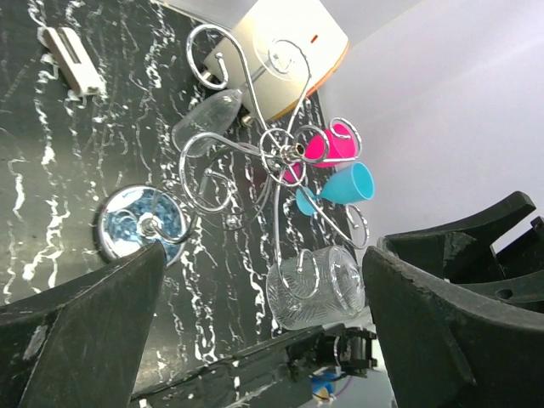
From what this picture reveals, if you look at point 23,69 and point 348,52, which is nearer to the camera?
point 23,69

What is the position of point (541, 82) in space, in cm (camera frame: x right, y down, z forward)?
(54.8, -24.7, 65.4)

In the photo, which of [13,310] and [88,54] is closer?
[13,310]

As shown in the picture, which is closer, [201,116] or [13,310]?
[13,310]

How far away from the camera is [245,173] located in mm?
713

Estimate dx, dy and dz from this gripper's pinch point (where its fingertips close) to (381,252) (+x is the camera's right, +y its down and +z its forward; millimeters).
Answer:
(47, -1, -20)

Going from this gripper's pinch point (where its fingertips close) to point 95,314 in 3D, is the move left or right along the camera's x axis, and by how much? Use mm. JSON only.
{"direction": "left", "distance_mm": 45}

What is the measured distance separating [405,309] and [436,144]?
813 millimetres

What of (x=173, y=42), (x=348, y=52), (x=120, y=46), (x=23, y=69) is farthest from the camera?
(x=348, y=52)

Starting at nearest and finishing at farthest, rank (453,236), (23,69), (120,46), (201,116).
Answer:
(453,236)
(201,116)
(23,69)
(120,46)

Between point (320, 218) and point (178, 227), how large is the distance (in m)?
0.41

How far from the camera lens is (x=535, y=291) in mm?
210

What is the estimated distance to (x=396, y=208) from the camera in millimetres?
878

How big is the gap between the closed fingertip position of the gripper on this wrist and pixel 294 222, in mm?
636

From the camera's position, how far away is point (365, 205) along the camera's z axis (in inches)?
37.19

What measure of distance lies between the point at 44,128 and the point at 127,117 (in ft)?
0.42

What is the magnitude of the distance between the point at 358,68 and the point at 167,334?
874 mm

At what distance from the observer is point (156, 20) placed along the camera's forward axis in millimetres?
659

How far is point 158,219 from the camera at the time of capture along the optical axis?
0.53 meters

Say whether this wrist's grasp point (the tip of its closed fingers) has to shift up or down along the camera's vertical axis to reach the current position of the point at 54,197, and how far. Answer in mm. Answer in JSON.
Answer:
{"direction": "up", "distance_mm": 31}

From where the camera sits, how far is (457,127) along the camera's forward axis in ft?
2.52

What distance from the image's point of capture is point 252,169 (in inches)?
28.78

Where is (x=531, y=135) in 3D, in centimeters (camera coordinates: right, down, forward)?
(53.5, -14.3, 66.2)

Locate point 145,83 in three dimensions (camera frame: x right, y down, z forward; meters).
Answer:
(-0.218, -0.223, 0.602)

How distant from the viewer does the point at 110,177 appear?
1.690ft

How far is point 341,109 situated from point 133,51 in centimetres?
62.5

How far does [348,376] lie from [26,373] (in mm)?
824
